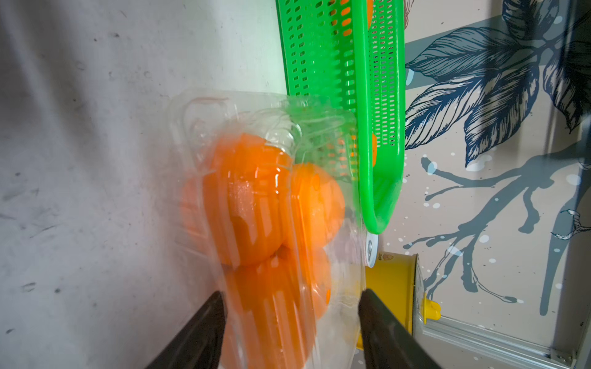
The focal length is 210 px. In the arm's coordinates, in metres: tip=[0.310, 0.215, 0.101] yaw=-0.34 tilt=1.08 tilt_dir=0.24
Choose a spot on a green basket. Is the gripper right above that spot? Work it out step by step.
Green basket: at (377, 128)
Going straight down, the gripper lands at: (186, 263)
Error right in the picture ≈ 0.327 m
Error up in the picture ≈ 0.160 m
Picture right, in the arm's axes = (cos(yaw), sin(yaw)) = (cos(-0.34), sin(-0.34)) = (0.943, -0.333)
Picture up, in the arm's axes = (-sin(yaw), cos(yaw)) = (0.333, 0.943)
Move = error right · picture right + error up · picture up = 0.327 · (0.943, -0.333) + 0.160 · (0.333, 0.943) = (0.362, 0.042) m
New position = tip + move = (0.310, 0.215) + (0.362, 0.042) = (0.672, 0.257) m
Distance to move = √(0.362² + 0.042²) = 0.364 m
Lined up (within 0.02 m)? 0.364 ≥ 0.02, so no
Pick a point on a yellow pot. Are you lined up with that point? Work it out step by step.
Yellow pot: at (391, 274)
Going straight down, the gripper lands at: (186, 263)
Error right in the picture ≈ 0.318 m
Error up in the picture ≈ -0.085 m
Picture right, in the arm's axes = (cos(yaw), sin(yaw)) = (cos(-0.34), sin(-0.34)) = (0.943, -0.333)
Picture up, in the arm's axes = (-sin(yaw), cos(yaw)) = (0.333, 0.943)
Move = error right · picture right + error up · picture up = 0.318 · (0.943, -0.333) + (-0.085) · (0.333, 0.943) = (0.272, -0.186) m
New position = tip + move = (0.310, 0.215) + (0.272, -0.186) = (0.582, 0.029) m
Distance to move = √(0.272² + (-0.186)²) = 0.330 m
Lined up (within 0.02 m)? 0.330 ≥ 0.02, so no
